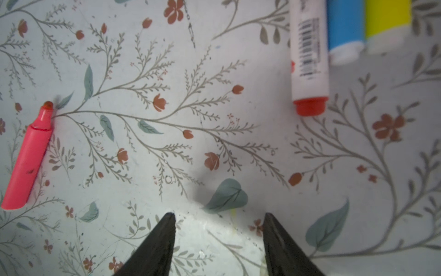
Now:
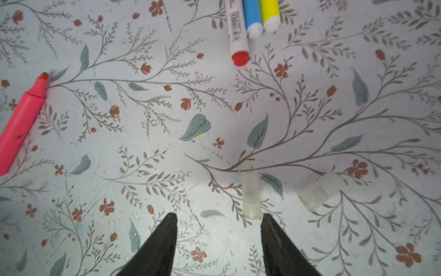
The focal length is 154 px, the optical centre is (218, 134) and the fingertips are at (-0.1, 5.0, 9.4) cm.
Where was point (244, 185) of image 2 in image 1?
out of view
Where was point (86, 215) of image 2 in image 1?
[96, 269]
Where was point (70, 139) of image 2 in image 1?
[78, 180]
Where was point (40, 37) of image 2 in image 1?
[44, 54]
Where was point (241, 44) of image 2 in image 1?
[318, 83]
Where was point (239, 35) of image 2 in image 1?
[316, 66]
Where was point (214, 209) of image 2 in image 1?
out of view
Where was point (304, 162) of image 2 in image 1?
out of view
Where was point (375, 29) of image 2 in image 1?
out of view
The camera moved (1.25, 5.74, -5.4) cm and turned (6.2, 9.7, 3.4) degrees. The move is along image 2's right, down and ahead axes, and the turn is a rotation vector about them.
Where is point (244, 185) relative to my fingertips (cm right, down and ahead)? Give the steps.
In image 1: out of view, so can't triangulate
Depth by eye ~ 14.6 cm
Right of the camera ~ 2.4 cm
Down from the camera ~ 4.6 cm
Offset = (right, down, depth) - fingertips = (2.4, 4.6, 14.6) - (-0.1, 5.0, 9.4) = (2.5, -0.4, 5.2) cm
Between the fingers? no
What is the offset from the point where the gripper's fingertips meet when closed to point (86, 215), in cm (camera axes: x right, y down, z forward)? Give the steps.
In image 1: (96, 269)
Lens distortion: small
Without the rotation = (96, 269) rotated by (-6.2, -9.7, -3.4) degrees = (37, 343)
Disparity in y = 343 - 215 = 128 px
Pixels from centre = 343 - 134 = 209 px
Depth = (focal length * move down - pixels from centre * move ahead) / disparity = (154 * 5.74 - 209 * (-5.4)) / 128 = (883.96 - (-1128.6)) / 128 = 2012.56 / 128 = 15.7 cm
Right of the camera ~ -13.5 cm
Down from the camera ~ 7.8 cm
Offset = (right, down, depth) - fingertips = (-13.5, 7.8, 15.7) - (-0.1, 5.0, 9.4) = (-13.4, 2.8, 6.3) cm
Between the fingers? no
